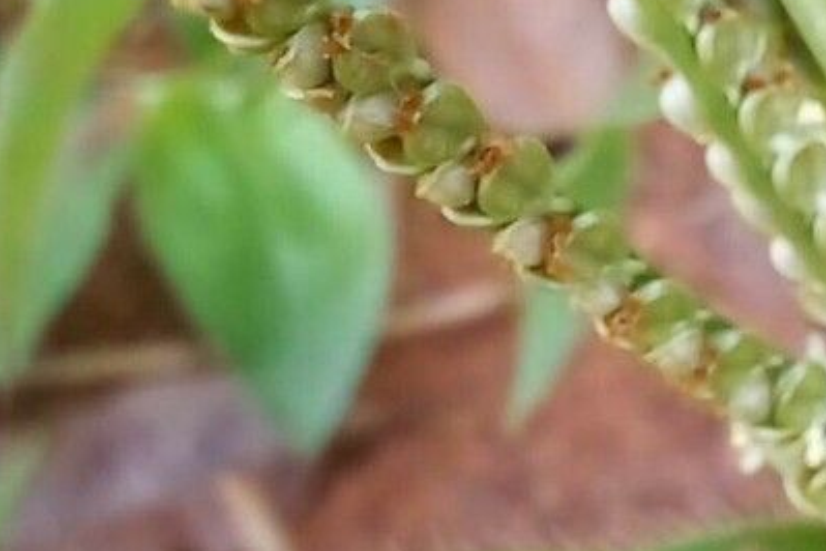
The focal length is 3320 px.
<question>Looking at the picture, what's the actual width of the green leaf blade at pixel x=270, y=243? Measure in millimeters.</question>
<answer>Roughly 9 mm.</answer>
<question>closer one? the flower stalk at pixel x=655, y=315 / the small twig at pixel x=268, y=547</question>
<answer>That would be the flower stalk.</answer>
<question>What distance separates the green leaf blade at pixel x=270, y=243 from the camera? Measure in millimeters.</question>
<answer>138 mm.</answer>
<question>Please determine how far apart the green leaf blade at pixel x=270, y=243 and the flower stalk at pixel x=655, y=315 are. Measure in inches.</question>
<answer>roughly 2.1 in</answer>
